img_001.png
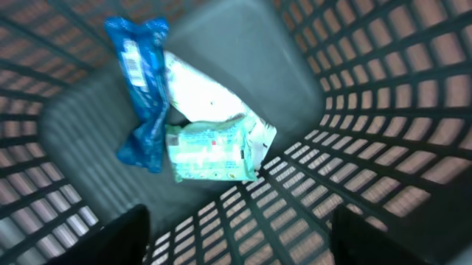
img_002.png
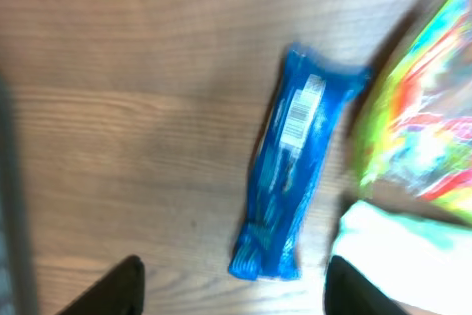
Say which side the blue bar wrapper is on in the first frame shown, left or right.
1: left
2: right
1
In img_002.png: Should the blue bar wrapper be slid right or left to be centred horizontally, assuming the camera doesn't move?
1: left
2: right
1
